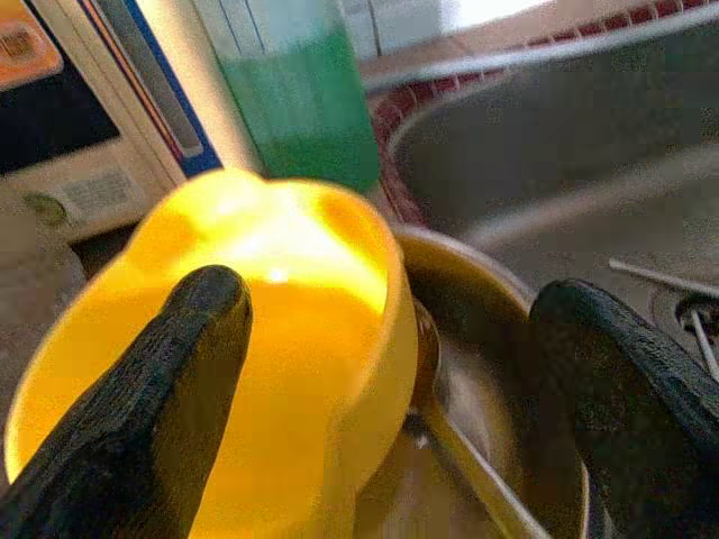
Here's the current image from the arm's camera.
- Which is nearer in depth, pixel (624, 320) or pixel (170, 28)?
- pixel (624, 320)
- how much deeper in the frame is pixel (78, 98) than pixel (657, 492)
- approximately 11.6 centimetres
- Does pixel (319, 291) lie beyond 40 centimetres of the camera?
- nope
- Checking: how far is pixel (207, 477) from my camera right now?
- approximately 7.9 centimetres
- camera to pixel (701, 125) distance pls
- approximately 37.7 centimetres
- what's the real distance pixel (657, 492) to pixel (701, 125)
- approximately 42.5 centimetres
